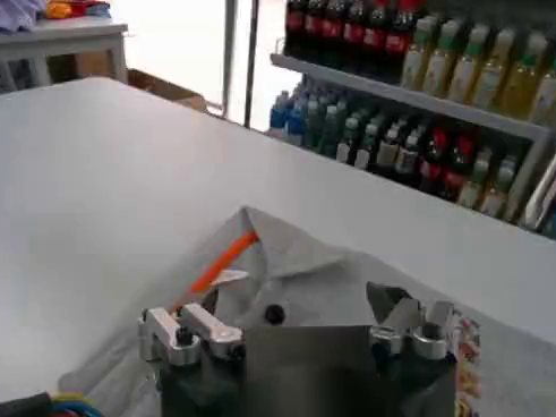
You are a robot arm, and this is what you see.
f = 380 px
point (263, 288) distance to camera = 28 centimeters
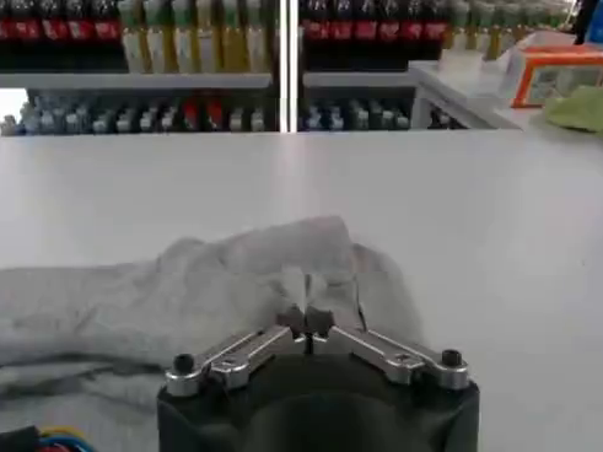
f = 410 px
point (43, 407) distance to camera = 20 centimeters
